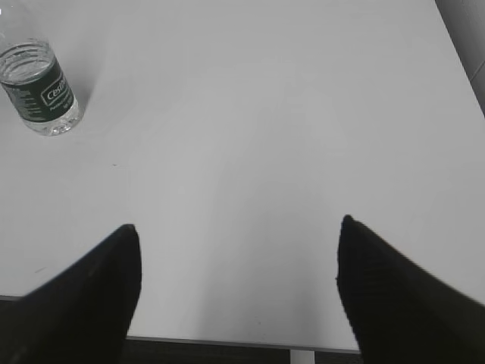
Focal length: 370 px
Express the location of the green label relative to the camera as a 3D vector in centimeters, with the axes being x forward, y left, z up.
Answer: (36.3, 19.6, 6.5)
If the gripper had to move its fingertip point to the bottle, what x, y, z displacement in centimeters along the camera axes (x forward, y left, z up) would that be?
Answer: (22.4, 19.3, 10.7)
